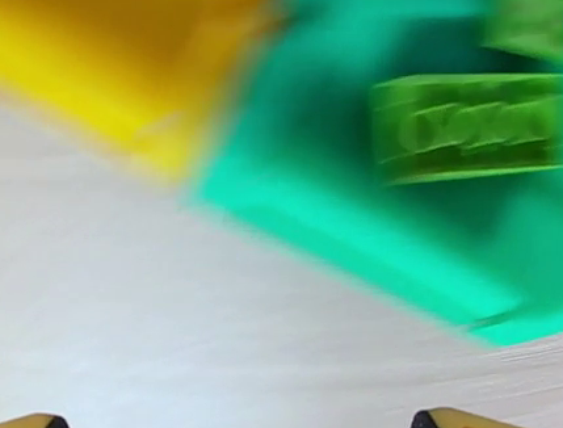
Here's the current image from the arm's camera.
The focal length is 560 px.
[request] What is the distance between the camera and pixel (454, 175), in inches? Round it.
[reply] 7 in.
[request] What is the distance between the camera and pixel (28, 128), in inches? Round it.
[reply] 7 in.
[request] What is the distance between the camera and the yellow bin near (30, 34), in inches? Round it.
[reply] 6 in.
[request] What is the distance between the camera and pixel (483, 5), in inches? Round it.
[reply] 7 in.
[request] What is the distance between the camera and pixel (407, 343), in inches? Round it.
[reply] 8 in.
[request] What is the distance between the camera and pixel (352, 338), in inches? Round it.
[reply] 8 in.
